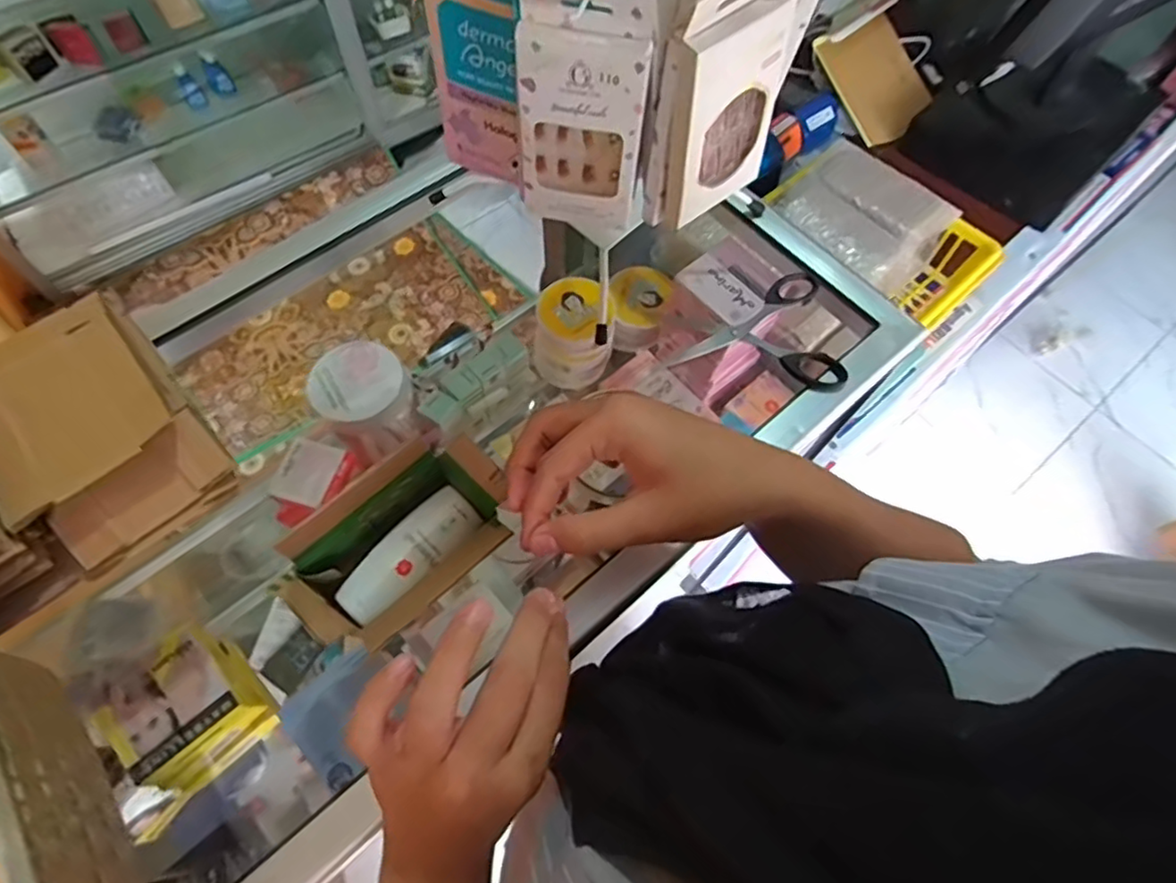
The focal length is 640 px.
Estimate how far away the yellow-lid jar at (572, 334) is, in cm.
71.2
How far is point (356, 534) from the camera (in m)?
0.35
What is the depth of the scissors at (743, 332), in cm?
50.1
